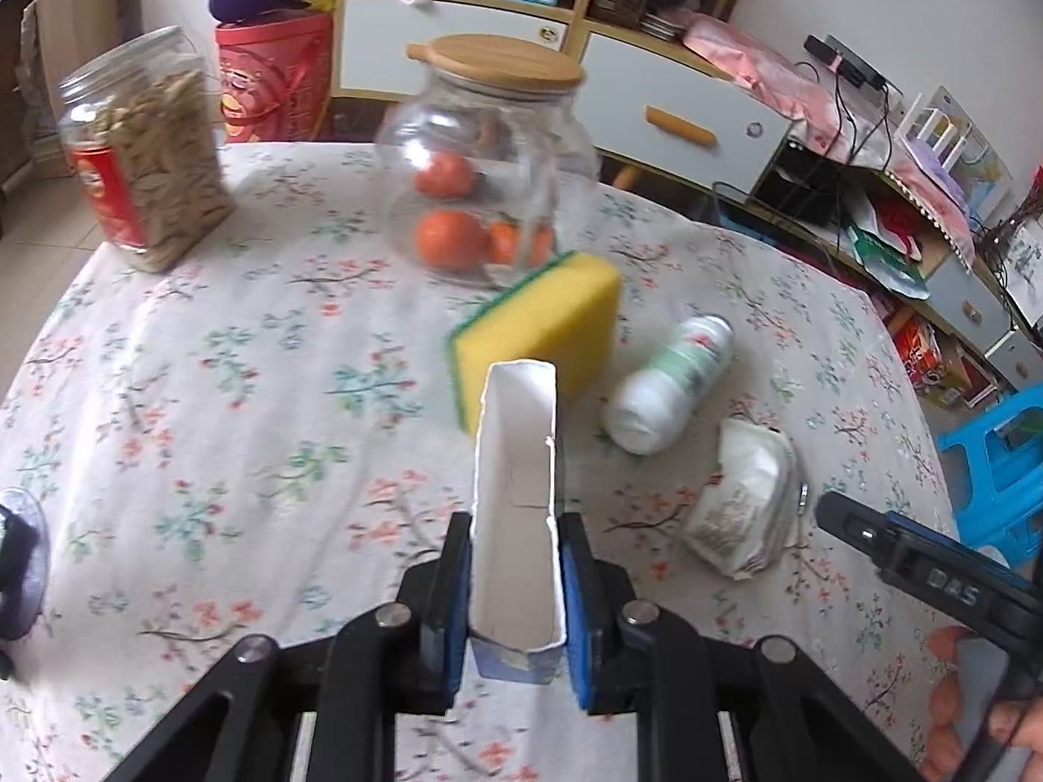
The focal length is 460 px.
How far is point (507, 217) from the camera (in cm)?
20.8
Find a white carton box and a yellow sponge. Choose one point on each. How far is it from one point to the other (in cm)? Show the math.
White carton box: at (516, 598), depth: about 9.5 cm
Yellow sponge: at (561, 312), depth: about 17.7 cm
Gap across the image: about 8.3 cm
Depth gap = 17.7 - 9.5 = 8.2 cm
Straight-line distance = sqrt(gap across the image^2 + depth gap^2) = sqrt(8.3^2 + 8.2^2) = 11.7 cm
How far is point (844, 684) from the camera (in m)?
0.180
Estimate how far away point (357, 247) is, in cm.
25.6
